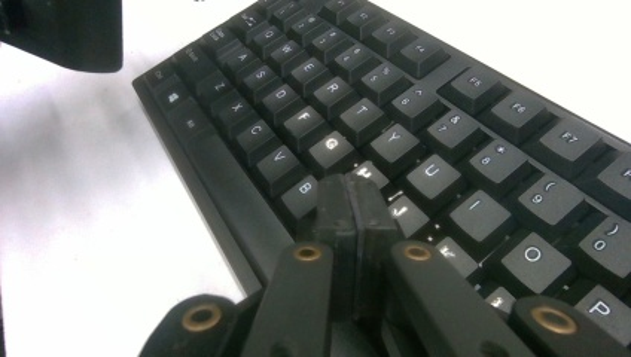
The distance between the lens and the spot at <506, 182> is 10 cm.
The distance between the lens and the spot at <354, 174> is 11 cm.
The distance between the lens and the spot at <353, 327> is 8 cm.
The distance between the lens and the spot at <618, 174> is 10 cm.
The distance between the lens and the spot at <540, 134> is 11 cm.
The distance between the lens and the spot at <39, 97> is 22 cm.
The spot at <142, 225> appears at a camera distance of 15 cm.
